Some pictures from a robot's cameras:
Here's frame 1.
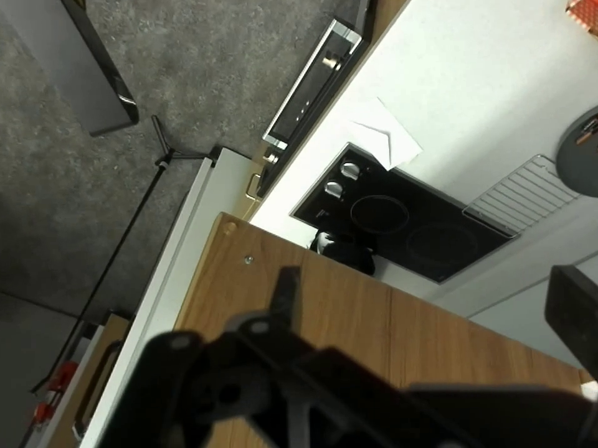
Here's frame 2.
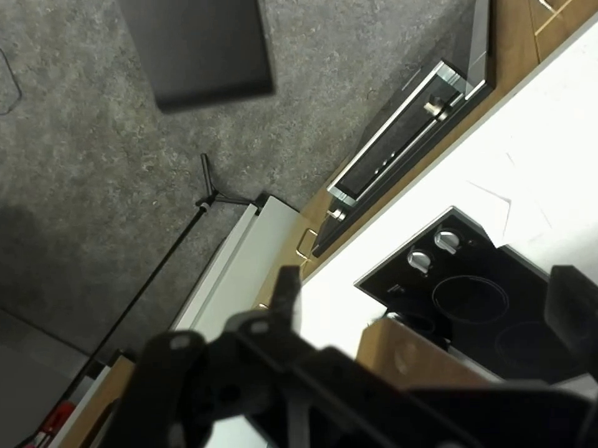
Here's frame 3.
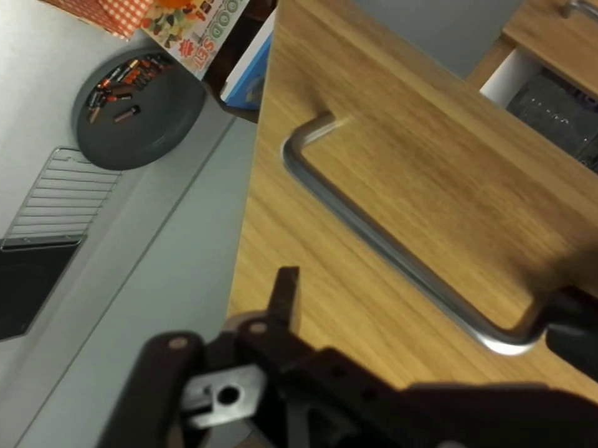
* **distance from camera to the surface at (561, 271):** 14cm
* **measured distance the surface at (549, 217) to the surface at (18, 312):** 112cm
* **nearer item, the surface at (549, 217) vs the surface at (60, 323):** the surface at (549, 217)
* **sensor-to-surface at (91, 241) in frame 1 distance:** 309cm
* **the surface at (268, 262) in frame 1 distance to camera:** 40cm
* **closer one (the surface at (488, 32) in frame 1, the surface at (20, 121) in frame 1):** the surface at (488, 32) in frame 1
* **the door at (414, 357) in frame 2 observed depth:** 18cm
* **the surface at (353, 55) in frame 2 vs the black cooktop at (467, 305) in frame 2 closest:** the black cooktop at (467, 305) in frame 2
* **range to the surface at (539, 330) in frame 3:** 14cm
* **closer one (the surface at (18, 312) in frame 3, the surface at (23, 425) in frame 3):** the surface at (18, 312) in frame 3
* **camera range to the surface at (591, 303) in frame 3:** 13cm
